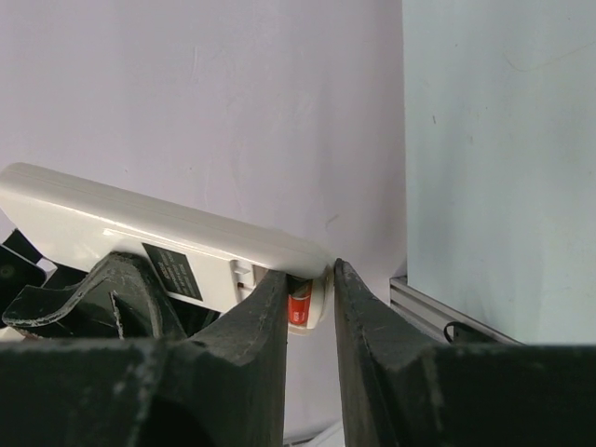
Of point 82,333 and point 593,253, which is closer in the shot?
point 82,333

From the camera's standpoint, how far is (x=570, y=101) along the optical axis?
1.190 ft

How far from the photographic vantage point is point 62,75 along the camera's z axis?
601 mm

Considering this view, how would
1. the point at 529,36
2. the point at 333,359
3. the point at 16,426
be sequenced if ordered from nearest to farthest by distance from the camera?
the point at 16,426 < the point at 529,36 < the point at 333,359

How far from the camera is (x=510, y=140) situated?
440 mm

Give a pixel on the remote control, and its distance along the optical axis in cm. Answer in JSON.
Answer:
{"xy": [102, 218], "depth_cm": 14.2}

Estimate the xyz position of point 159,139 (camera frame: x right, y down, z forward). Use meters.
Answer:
(-0.218, -0.133, 0.643)

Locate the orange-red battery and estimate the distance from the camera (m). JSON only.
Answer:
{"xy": [299, 308], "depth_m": 0.150}

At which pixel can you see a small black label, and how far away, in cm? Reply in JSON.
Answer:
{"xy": [180, 272], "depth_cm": 15.3}

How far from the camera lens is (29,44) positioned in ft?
1.92

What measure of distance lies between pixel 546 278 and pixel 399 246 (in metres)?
0.35

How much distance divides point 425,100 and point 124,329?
1.800ft

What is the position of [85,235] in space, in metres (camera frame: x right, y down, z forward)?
(-0.080, 0.004, 0.154)

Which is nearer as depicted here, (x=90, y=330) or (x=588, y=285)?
(x=90, y=330)

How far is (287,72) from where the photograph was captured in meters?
0.68

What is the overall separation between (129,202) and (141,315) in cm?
6.1

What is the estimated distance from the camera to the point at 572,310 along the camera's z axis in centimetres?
37.9

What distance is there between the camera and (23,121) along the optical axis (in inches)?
23.50

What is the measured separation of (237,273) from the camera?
144mm

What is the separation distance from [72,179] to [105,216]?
0.02 meters
